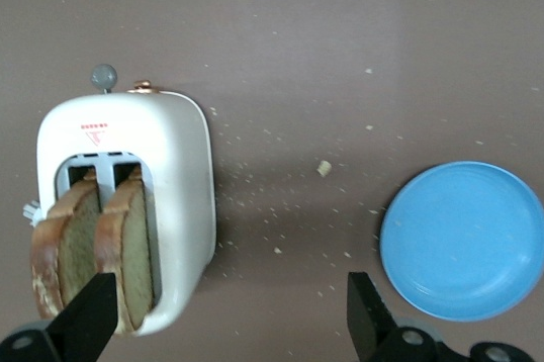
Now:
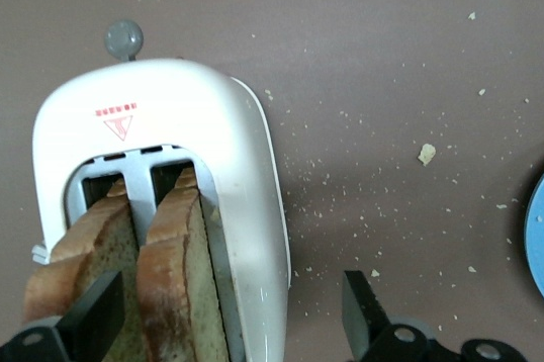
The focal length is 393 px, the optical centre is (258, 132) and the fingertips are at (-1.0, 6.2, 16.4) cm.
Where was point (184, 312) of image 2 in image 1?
[119, 251]
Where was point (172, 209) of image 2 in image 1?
[122, 193]
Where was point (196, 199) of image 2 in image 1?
[139, 188]
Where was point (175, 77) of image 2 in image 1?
[134, 110]
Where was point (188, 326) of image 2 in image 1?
[120, 259]
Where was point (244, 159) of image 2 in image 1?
[173, 166]
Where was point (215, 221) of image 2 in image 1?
[151, 202]
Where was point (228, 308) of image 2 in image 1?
[154, 257]
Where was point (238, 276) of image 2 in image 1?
[161, 237]
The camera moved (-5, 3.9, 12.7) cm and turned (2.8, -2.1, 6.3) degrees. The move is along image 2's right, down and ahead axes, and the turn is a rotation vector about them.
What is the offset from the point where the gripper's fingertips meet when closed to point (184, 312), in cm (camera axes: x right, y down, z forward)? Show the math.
Match in image 1: (119, 251)
Lens distortion: small
With the camera's turn undone = (119, 251) rotated by (-2.8, 2.1, -6.3) degrees = (148, 285)
Parallax in x = 148 - 184 = -36 px
Pixels from centre = 148 - 258 = -110 px
Depth = (focal length × move right - pixels from centre × move ahead) / parallax = (393 × (-5) - (-110) × 12.7) / (-36) = (-1965 - (-1397)) / (-36) = -568 / (-36) = 15.8 cm
Right of the camera = (x - centre x) × depth / focal length = (184 - 258) × 15.8 / 393 = -3.0 cm
Down from the camera = (y - centre y) × depth / focal length = (312 - 132) × 15.8 / 393 = 7.2 cm
From the fingertips = (right, down, depth) - fingertips = (-3.0, 7.2, 15.8) - (-1.0, 6.2, 16.4) = (-2.0, 1.0, -0.6) cm
Between the fingers? yes
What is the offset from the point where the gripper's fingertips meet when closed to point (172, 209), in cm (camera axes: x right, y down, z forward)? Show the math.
Match in image 1: (122, 193)
Lens distortion: small
With the camera's turn undone = (122, 193) rotated by (-2.8, 2.1, -6.3) degrees = (145, 226)
Parallax in x = 145 - 172 = -27 px
Pixels from centre = 145 - 258 = -113 px
Depth = (focal length × move right - pixels from centre × move ahead) / parallax = (393 × (-5) - (-113) × 12.7) / (-27) = (-1965 - (-1435.1)) / (-27) = -529.9 / (-27) = 19.6 cm
Right of the camera = (x - centre x) × depth / focal length = (172 - 258) × 19.6 / 393 = -4.3 cm
Down from the camera = (y - centre y) × depth / focal length = (209 - 132) × 19.6 / 393 = 3.8 cm
From the fingertips = (right, down, depth) - fingertips = (-4.3, 3.8, 19.6) - (-1.0, 6.2, 16.4) = (-3.3, -2.4, 3.2) cm
Between the fingers? no
